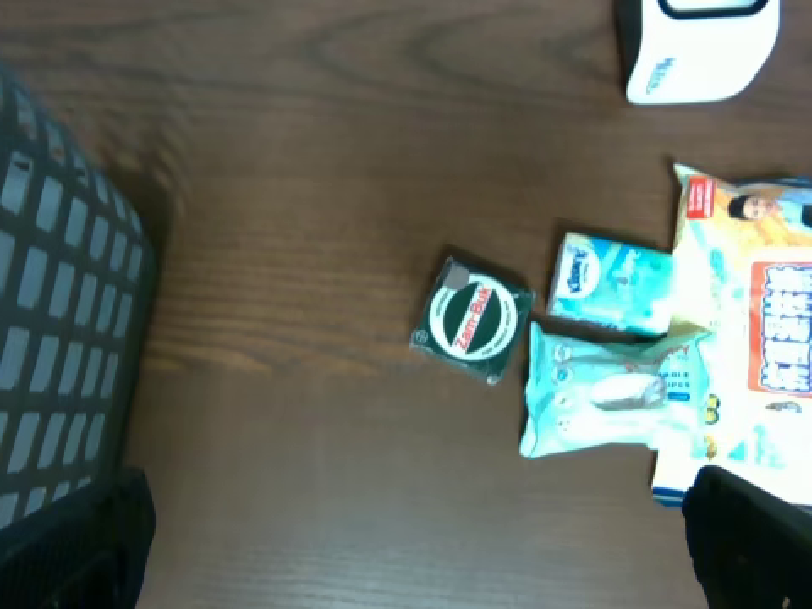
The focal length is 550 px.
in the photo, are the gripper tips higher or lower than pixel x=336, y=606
Higher
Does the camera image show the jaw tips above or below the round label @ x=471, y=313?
Below
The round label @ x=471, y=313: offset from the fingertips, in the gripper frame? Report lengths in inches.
1.4 in right, 3.4 in down and 9.6 in forward
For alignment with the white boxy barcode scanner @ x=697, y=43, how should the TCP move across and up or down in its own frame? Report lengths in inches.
7.2 in right and 2.7 in up
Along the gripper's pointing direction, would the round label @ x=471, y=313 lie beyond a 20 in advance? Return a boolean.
False
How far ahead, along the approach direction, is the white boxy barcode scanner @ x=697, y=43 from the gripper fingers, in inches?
About 12.6 in
